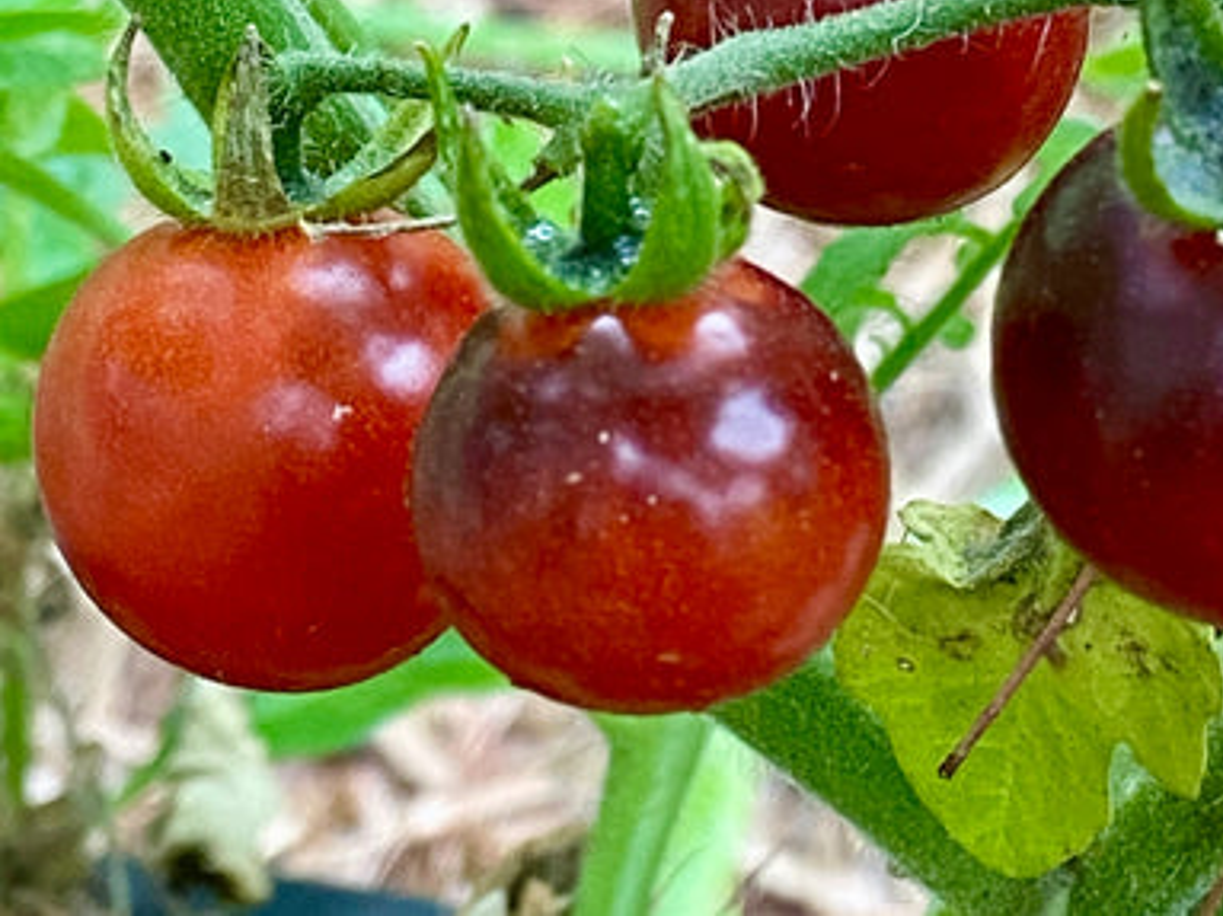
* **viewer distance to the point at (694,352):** 6.8 in.
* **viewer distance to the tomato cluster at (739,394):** 6.8 in.
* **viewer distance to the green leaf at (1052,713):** 8.6 in.
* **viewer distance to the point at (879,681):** 8.6 in.
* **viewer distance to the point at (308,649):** 7.8 in.
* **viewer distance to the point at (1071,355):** 6.6 in.
